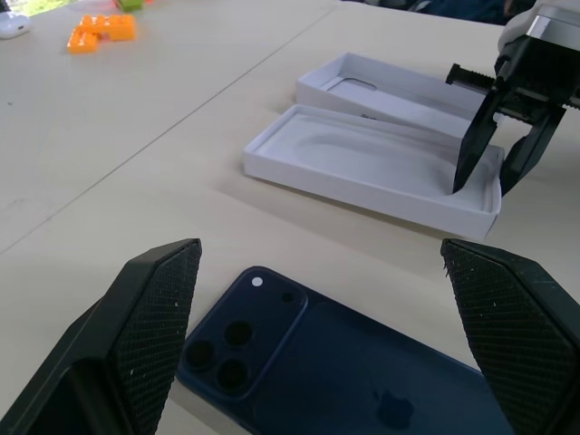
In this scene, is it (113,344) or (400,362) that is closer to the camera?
(113,344)

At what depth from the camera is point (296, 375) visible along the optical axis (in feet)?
0.53

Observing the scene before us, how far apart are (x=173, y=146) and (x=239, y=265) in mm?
134

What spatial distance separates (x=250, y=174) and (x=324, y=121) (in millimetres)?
91

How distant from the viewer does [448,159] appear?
0.900 ft

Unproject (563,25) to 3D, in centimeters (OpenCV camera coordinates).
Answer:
(15.7, -11.3, 20.2)

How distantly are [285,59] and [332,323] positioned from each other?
0.34 meters

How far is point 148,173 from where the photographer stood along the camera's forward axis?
0.865ft

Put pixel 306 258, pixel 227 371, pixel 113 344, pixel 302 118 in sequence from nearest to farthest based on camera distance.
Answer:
pixel 113 344, pixel 227 371, pixel 306 258, pixel 302 118

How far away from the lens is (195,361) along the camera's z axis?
0.537ft

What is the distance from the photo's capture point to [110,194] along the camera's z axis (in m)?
0.25

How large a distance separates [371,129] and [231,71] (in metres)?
0.18

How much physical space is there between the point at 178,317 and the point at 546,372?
75 millimetres

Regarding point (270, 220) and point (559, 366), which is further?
point (270, 220)

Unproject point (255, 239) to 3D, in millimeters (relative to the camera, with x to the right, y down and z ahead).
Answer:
(-22, 12, 222)

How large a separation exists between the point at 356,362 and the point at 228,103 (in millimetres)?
261

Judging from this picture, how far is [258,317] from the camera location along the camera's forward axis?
180 mm

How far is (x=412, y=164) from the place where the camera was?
0.27m

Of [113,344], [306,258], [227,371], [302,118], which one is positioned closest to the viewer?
[113,344]

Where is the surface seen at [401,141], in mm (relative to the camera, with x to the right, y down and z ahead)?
(90, -65, 291)

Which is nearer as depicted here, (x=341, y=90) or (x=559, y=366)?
(x=559, y=366)

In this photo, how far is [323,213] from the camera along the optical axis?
239 millimetres

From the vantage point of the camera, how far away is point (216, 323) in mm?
176
